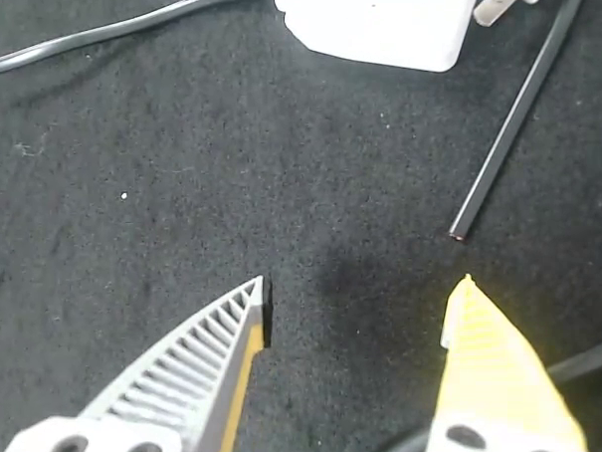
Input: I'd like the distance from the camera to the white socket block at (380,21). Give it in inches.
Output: 4.7 in
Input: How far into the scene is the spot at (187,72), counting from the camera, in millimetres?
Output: 160 mm
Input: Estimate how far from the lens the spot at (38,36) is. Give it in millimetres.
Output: 184 mm
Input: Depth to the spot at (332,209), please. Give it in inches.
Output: 5.5 in
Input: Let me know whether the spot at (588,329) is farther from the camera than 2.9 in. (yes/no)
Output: yes
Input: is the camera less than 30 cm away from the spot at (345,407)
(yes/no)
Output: yes
